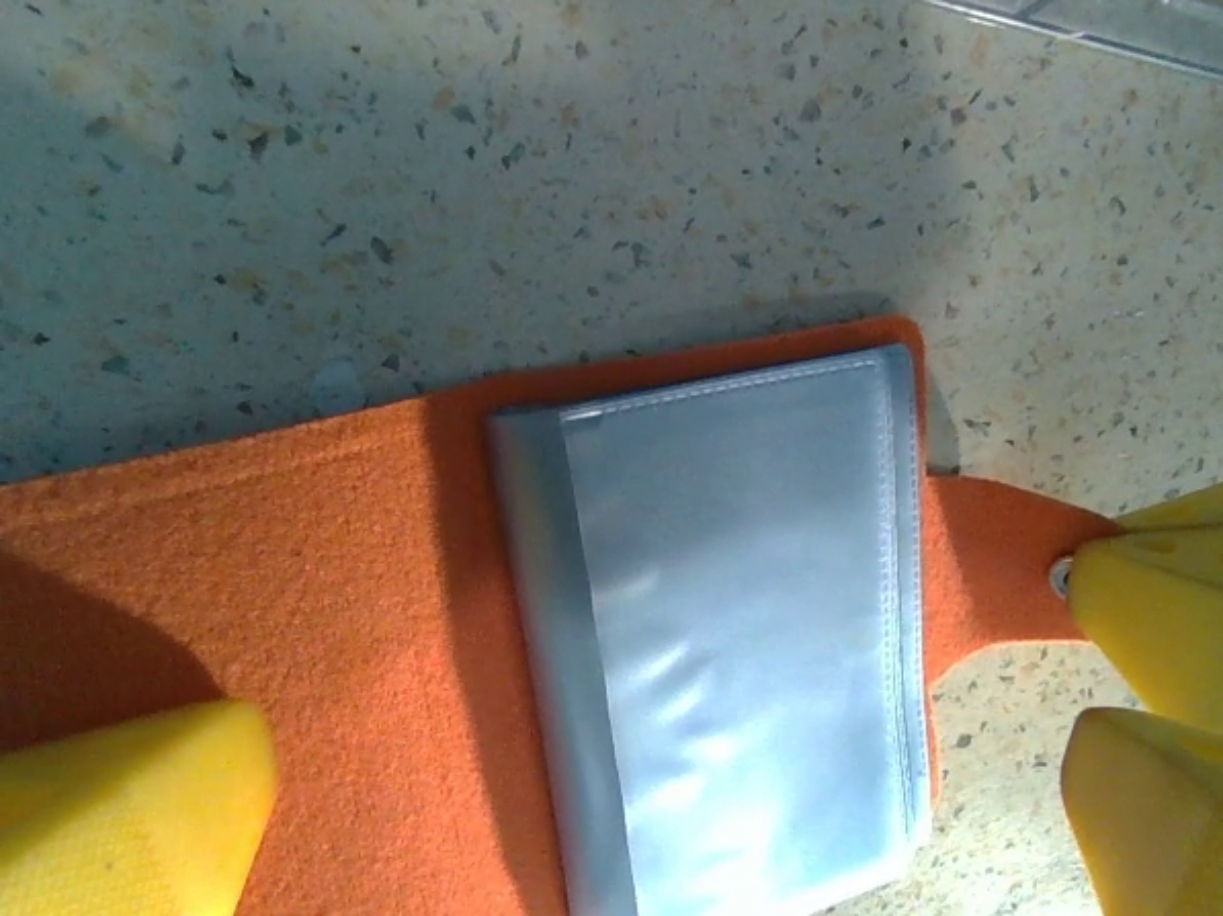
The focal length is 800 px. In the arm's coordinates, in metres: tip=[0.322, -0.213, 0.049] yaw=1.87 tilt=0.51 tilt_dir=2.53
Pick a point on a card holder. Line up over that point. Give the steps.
Card holder: pixel (711, 533)
Where the gripper would land: (601, 669)
Error right in the image ≈ 0.018 m
Error up in the image ≈ 0.017 m
Image right, in the arm's axes = (cos(yaw), sin(yaw)) = (cos(1.87), sin(1.87)) = (-0.295, 0.956)
Image up, in the arm's axes = (-sin(yaw), cos(yaw)) = (-0.956, -0.295)
Move = error right × image right + error up × image up = 0.018 × (-0.295, 0.956) + 0.017 × (-0.956, -0.295) = (-0.022, 0.012) m
New position = tip + move = (0.322, -0.213) + (-0.022, 0.012) = (0.300, -0.201) m
Distance to move = √((-0.022)² + 0.012²) = 0.025 m
Lined up before moving (within 0.02 m)? 0.025 ≥ 0.02, so no
